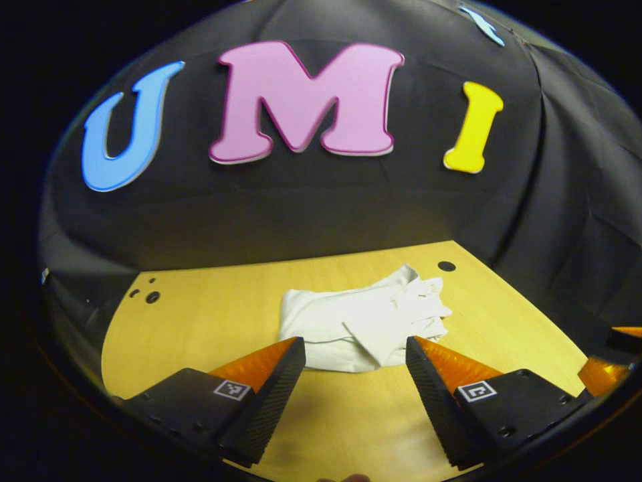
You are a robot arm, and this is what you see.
How far does the wooden worktop near (210, 321) sit from the spot at pixel (184, 203) in cm? Leave out the unit. Answer: 28.9
Guess how far the wooden worktop near (210, 321) is from the lens. Answer in cm. Leave out the unit. Answer: 40.2
In this picture, how far from the camera is the spot at pixel (184, 203) in cm? Leave out the unit. Answer: 38.6
Which is farther away in this picture, the spot at pixel (433, 365) or the spot at pixel (212, 189)? Answer: spot at pixel (212, 189)
Say whether the spot at pixel (216, 237) sits closer to the lens than the spot at pixel (317, 327) does. (Y/N) Answer: N
